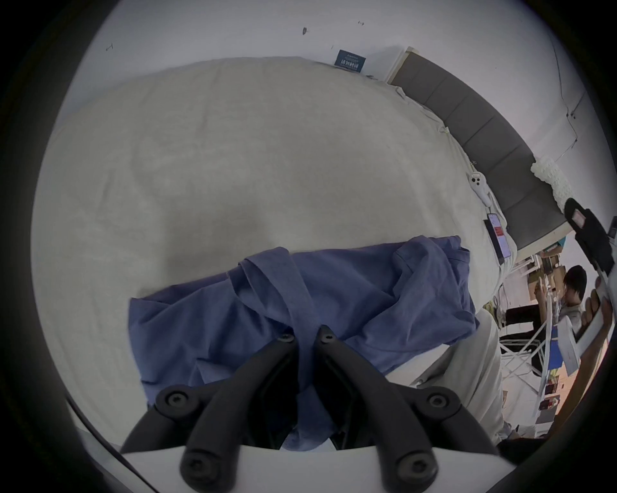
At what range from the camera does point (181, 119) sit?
0.706ft

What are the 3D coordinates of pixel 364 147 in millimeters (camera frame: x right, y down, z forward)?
(105, -190, 305)

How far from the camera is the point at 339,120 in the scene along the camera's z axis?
0.323m

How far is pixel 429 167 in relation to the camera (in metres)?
0.366

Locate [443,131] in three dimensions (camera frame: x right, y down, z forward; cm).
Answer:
(58.4, -50.4, 54.2)

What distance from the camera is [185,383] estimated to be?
103mm

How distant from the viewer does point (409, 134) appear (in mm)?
407

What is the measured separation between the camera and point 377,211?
25.0 cm

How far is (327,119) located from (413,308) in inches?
14.33

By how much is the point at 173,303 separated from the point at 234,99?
37.9cm

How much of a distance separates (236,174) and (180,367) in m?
0.219

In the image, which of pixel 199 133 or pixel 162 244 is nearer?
pixel 162 244

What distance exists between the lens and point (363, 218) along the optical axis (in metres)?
0.237

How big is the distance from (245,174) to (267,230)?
8.4 cm

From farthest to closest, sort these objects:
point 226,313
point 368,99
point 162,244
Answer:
point 368,99
point 162,244
point 226,313

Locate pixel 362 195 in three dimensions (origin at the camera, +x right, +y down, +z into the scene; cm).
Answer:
(7.9, -7.5, 25.3)

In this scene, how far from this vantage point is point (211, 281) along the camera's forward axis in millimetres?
152

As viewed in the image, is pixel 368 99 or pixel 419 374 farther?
pixel 368 99

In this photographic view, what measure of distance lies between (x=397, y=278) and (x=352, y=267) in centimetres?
6.2

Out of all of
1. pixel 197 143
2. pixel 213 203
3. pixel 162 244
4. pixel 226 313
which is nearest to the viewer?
pixel 226 313

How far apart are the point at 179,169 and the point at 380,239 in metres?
0.284

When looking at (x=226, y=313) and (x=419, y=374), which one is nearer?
(x=226, y=313)

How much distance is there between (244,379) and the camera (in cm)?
5.5
